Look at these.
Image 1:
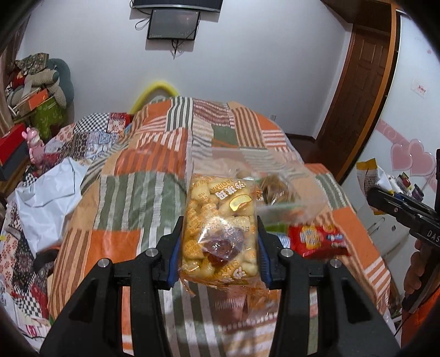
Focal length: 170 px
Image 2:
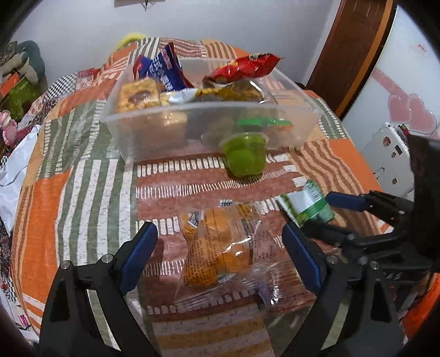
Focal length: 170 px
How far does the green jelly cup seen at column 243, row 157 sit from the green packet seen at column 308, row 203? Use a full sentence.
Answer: A straight line from the green packet seen at column 308, row 203 to the green jelly cup seen at column 243, row 157 would be 3.2 inches long.
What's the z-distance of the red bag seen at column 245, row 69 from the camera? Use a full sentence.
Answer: The red bag seen at column 245, row 69 lies at roughly 7.5 inches from the camera.
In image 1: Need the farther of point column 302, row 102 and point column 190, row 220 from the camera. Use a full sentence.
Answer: Measured from the camera, the farther of point column 302, row 102 and point column 190, row 220 is point column 302, row 102.
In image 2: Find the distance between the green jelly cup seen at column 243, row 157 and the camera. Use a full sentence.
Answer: From the lens, the green jelly cup seen at column 243, row 157 is about 6.9 inches away.
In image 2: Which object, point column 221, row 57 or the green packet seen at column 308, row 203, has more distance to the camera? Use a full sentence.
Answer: Of point column 221, row 57 and the green packet seen at column 308, row 203, the one with the larger depth is point column 221, row 57.
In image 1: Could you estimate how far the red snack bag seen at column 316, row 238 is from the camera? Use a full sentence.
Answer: Looking through the camera, the red snack bag seen at column 316, row 238 is about 9.9 inches away.
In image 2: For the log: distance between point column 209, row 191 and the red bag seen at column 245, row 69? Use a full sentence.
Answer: A string stretched from point column 209, row 191 to the red bag seen at column 245, row 69 would measure 6.5 inches.
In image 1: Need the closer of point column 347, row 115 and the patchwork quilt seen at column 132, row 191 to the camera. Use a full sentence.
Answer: Of point column 347, row 115 and the patchwork quilt seen at column 132, row 191, the lower depth value goes to the patchwork quilt seen at column 132, row 191.
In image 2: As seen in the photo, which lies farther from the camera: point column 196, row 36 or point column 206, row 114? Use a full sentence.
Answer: Of point column 196, row 36 and point column 206, row 114, the one farther from the camera is point column 196, row 36.
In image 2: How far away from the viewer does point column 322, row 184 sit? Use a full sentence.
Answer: The camera's distance to point column 322, row 184 comes out to 7.7 inches.
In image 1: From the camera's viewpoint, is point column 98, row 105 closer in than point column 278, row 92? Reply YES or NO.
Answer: YES
